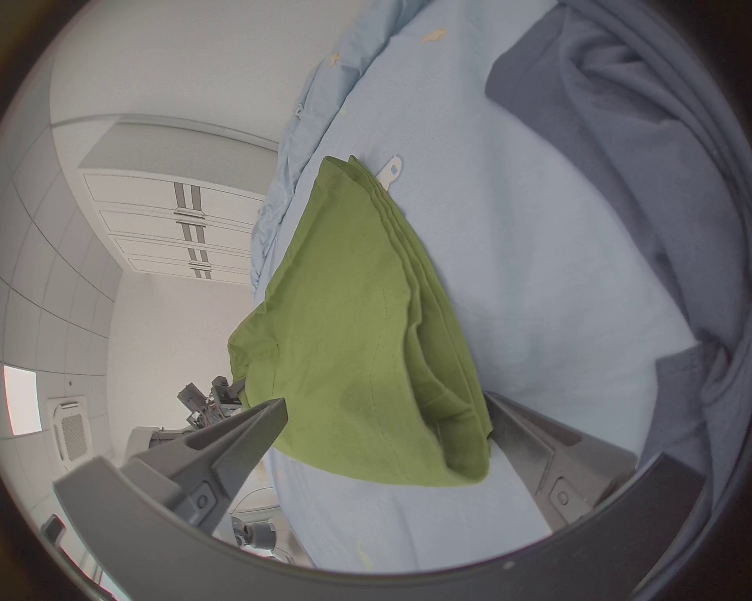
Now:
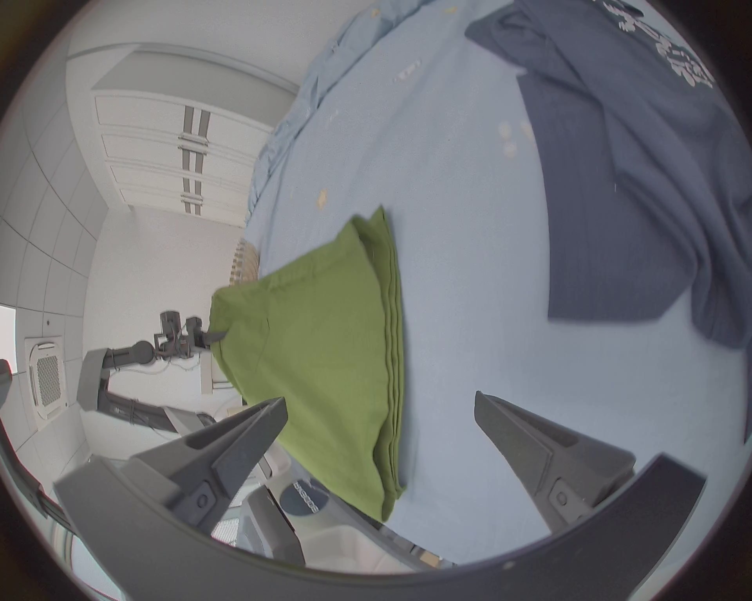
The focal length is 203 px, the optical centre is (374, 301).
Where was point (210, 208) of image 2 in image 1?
[219, 272]
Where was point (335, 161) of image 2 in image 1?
hidden
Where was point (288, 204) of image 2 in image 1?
hidden
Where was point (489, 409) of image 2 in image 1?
on the gripper
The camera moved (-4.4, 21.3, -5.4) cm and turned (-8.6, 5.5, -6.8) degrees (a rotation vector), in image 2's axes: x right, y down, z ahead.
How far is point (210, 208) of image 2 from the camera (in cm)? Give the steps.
Match in image 1: (219, 272)
Lens distortion: too large to triangulate
Depth ≈ 171.3 cm
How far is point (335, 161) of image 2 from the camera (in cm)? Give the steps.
Match in image 1: hidden, so can't triangulate
Depth ≈ 29.9 cm
